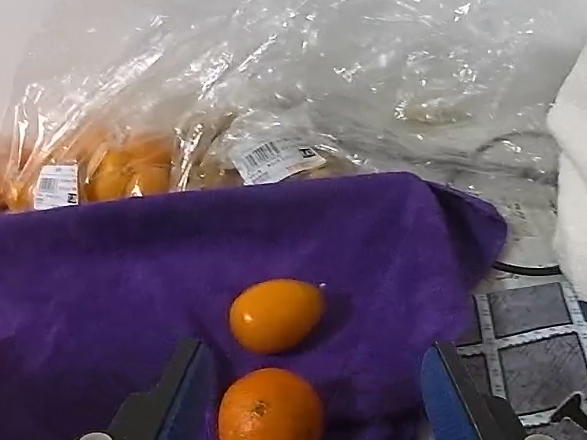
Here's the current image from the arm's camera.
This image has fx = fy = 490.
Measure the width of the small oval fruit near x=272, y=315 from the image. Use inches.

1.7

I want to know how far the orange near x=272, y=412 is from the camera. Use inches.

6.0

